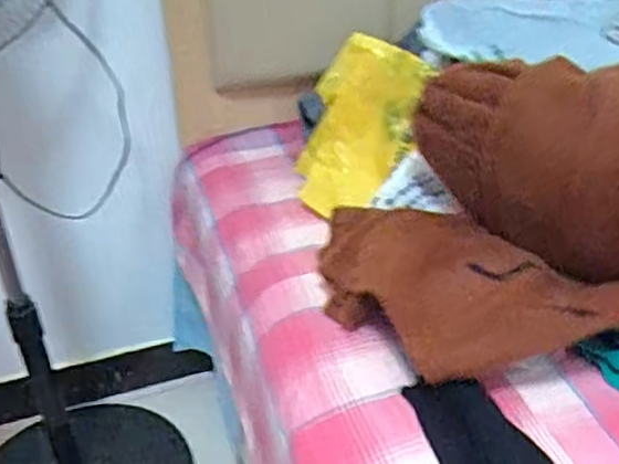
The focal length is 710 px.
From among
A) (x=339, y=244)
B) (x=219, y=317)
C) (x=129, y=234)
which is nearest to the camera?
(x=339, y=244)

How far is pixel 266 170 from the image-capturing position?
1.080 meters

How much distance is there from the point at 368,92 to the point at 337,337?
348 mm

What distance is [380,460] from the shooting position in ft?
2.002

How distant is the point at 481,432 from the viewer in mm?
601

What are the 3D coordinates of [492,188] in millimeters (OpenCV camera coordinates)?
(208, -50, 801)

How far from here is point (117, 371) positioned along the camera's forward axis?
1311 millimetres

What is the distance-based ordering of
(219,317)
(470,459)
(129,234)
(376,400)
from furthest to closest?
(129,234)
(219,317)
(376,400)
(470,459)

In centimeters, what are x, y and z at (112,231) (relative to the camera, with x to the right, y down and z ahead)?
(-31.5, -0.1, 115.9)

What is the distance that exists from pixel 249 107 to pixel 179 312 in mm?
382

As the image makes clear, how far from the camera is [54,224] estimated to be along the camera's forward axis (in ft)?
3.712

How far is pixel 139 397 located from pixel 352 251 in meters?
0.713

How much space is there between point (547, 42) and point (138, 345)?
0.853 meters

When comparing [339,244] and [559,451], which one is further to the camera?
[339,244]

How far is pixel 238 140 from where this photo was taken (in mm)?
1126

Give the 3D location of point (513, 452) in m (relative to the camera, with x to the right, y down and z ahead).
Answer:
(0.169, 0.183, 0.584)

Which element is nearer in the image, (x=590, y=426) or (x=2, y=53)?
(x=590, y=426)

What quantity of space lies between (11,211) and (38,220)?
44mm

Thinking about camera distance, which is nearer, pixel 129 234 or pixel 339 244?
pixel 339 244

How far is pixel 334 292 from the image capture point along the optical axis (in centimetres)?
77.1

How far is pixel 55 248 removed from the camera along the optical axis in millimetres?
1175

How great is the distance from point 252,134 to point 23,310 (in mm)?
430

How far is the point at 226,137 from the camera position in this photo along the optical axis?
109.3 cm
